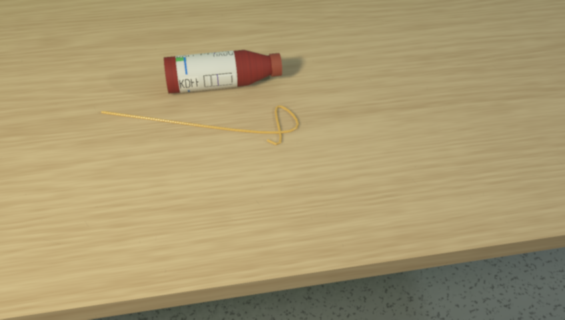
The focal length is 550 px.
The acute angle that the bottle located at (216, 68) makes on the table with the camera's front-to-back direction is 78°.
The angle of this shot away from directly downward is 42°.
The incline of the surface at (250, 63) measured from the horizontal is 41°.
